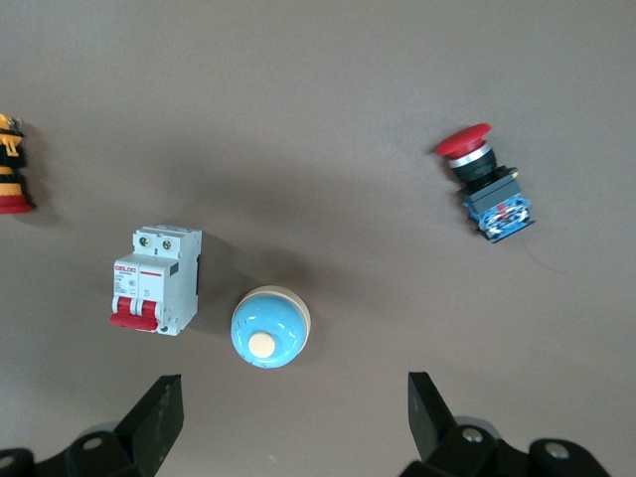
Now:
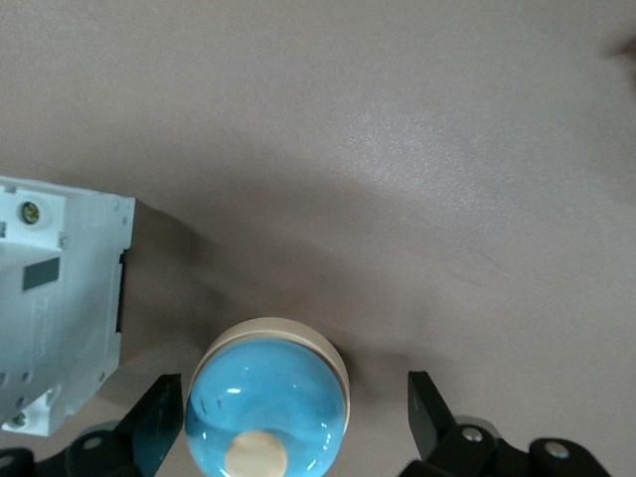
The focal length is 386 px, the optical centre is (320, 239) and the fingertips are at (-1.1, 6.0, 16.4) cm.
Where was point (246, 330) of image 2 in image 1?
[259, 291]
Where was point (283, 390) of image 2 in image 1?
[275, 318]
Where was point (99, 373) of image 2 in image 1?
[190, 313]
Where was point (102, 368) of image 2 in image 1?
[191, 311]
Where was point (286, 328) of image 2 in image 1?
[278, 291]
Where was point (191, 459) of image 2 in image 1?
[233, 346]
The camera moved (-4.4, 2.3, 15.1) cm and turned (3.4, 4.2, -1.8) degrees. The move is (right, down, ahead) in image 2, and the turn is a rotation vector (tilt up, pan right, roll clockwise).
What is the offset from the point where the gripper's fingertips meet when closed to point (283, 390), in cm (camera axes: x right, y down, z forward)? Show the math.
Same point in image 1: (275, 318)
Lens distortion: small
With the camera's turn undone = (275, 318) rotated by (-3.4, -4.2, 1.8) degrees = (242, 341)
Shift in y = 341 - 390 = -49 px
Pixels from centre = 341 - 239 = 102 px
Depth = (focal length · move down - pixels from centre · move ahead) / shift = (386 · 2.3 - 102 · 15.1) / (-49) = (887.8 - 1540.2) / (-49) = -652.4 / (-49) = 13.3 cm
Right of the camera = (x - centre x) · depth / focal length = (283 - 320) · 13.3 / 386 = -1.3 cm
Down from the camera = (y - centre y) · depth / focal length = (390 - 239) · 13.3 / 386 = 5.2 cm
Offset = (right, down, depth) - fingertips = (-1.3, 5.2, 13.3) - (-1.1, 6.0, 16.4) = (-0.2, -0.8, -3.1) cm
Between the fingers? maybe
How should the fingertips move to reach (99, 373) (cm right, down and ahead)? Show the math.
Same point in image 1: (190, 313)
Lens distortion: small
With the camera's turn undone = (190, 313) rotated by (-3.4, -4.2, 1.8) degrees = (153, 335)
Shift in x = 153 - 99 = 54 px
Pixels from centre = 153 - 320 = -167 px
Depth = (focal length · move right - pixels from centre · move ahead) / shift = (386 · (-4.4) - (-167) · 15.1) / 54 = (-1698.4 - (-2521.7)) / 54 = 823.3 / 54 = 15.2 cm
Right of the camera = (x - centre x) · depth / focal length = (99 - 320) · 15.2 / 386 = -8.7 cm
Down from the camera = (y - centre y) · depth / focal length = (373 - 239) · 15.2 / 386 = 5.3 cm
Offset = (right, down, depth) - fingertips = (-8.7, 5.3, 15.2) - (-1.1, 6.0, 16.4) = (-7.6, -0.7, -1.2) cm
Between the fingers? no
